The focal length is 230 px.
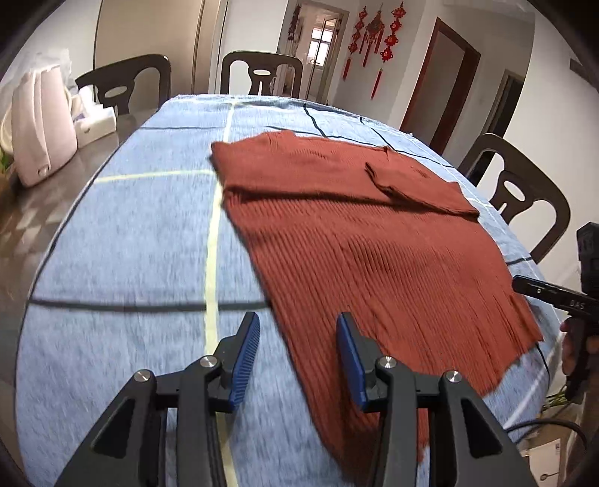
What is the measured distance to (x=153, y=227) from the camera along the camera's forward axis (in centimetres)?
15.3

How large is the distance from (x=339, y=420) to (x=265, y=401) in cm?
3.8

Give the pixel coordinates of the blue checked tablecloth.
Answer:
(131, 244)

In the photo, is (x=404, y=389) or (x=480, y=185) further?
(x=480, y=185)

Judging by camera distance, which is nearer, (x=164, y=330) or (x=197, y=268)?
(x=164, y=330)

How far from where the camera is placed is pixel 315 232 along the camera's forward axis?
16.5 cm

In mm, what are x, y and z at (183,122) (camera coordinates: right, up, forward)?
(-189, 226, 305)

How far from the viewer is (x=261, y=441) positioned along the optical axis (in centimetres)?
8.1

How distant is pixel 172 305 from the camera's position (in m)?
0.118

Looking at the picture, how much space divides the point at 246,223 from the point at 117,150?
245mm

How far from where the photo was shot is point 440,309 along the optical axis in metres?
0.145

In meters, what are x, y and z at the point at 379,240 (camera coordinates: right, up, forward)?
(0.065, 0.013, 0.171)

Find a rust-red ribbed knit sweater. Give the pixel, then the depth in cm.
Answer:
(374, 240), 16.9 cm

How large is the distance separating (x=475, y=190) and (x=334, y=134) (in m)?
0.364

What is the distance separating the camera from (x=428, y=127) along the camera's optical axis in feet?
7.669

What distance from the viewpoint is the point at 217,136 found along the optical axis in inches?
11.20

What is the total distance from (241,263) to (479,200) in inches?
19.48

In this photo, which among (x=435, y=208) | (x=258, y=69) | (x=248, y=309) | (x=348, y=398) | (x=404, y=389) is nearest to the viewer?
(x=404, y=389)

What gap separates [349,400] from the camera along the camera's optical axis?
0.326ft
